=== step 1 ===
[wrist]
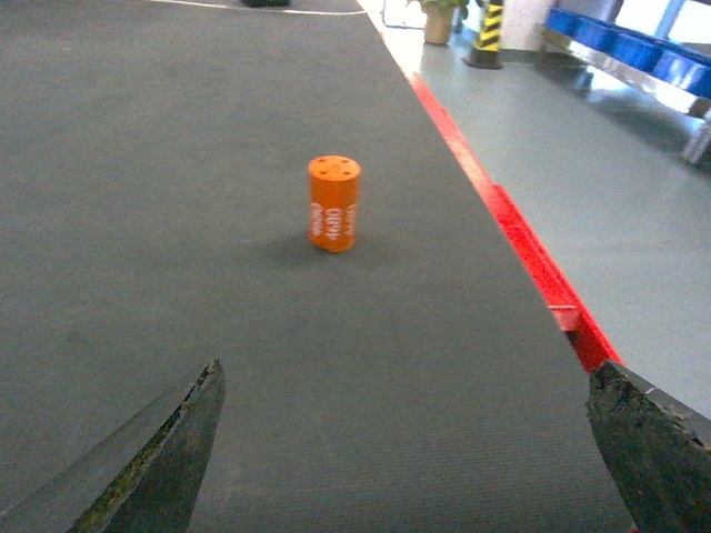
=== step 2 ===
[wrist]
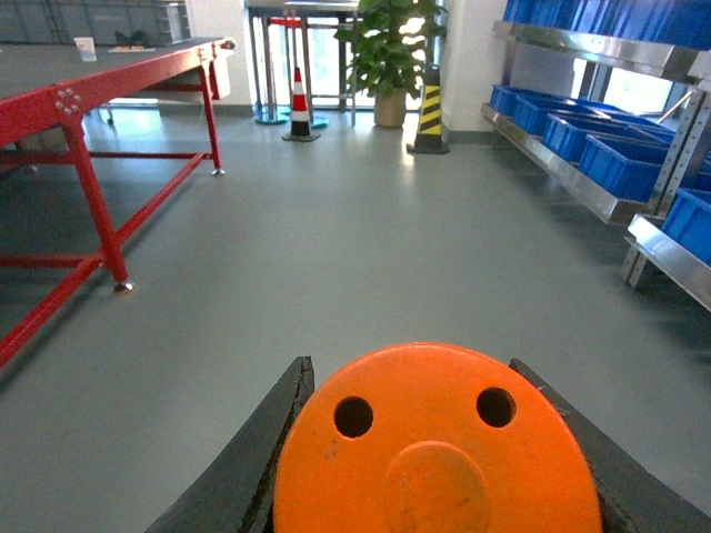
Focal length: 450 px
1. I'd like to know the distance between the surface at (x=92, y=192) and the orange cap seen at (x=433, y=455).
Approx. 1910 mm.
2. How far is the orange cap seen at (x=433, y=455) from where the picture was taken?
Approx. 64 mm.
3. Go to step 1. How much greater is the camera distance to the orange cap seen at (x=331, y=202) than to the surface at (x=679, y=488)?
Approx. 323 mm.
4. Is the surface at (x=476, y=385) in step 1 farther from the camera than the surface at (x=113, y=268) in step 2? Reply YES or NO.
NO.
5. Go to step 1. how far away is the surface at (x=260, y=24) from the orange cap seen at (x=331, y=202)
Approx. 980 mm.
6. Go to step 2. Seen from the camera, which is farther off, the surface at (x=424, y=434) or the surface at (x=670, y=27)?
The surface at (x=670, y=27).
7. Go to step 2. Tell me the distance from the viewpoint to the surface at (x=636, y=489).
Approx. 64 mm.
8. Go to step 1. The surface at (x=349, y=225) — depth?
Approx. 423 mm.
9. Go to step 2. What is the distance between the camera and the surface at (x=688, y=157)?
Approx. 1720 mm.
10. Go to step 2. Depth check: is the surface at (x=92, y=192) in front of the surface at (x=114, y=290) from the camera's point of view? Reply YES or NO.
YES.
